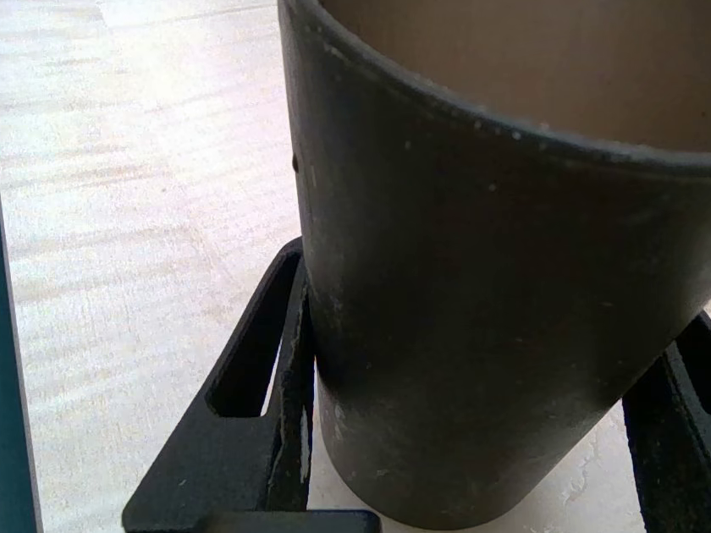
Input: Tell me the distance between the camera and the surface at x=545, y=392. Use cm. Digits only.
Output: 7.6
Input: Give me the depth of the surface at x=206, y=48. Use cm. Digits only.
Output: 26.2
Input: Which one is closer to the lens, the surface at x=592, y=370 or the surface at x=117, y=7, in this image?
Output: surface at x=592, y=370
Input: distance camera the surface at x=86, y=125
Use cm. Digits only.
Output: 22.0
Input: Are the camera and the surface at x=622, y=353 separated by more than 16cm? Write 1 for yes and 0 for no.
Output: 0
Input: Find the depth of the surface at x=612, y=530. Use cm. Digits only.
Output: 12.2
